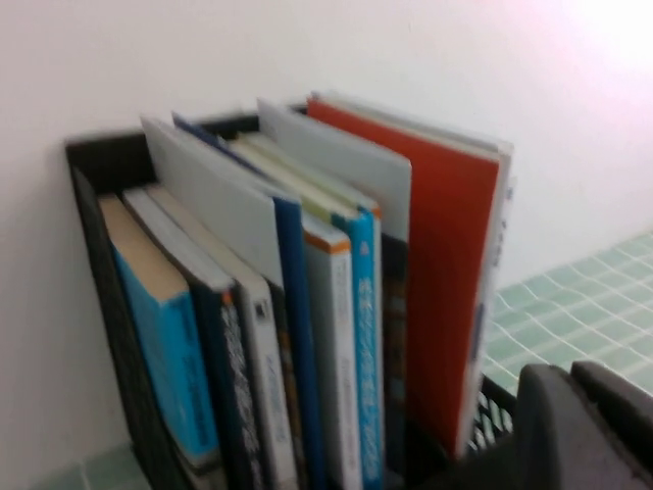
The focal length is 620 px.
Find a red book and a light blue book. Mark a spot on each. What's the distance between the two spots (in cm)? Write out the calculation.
Red book: pixel (456, 181), depth ≈ 40.9 cm
Light blue book: pixel (157, 290), depth ≈ 36.8 cm
Difference in the image plane ≈ 19.8 cm
Depth difference = 40.9 - 36.8 = 4.1 cm
Straight-line distance = √(difference in the image plane² + depth difference²) = √(19.8² + 4.1²) = 20.2 cm
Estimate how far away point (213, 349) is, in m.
0.373
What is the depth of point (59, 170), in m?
0.484
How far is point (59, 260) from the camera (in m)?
0.509
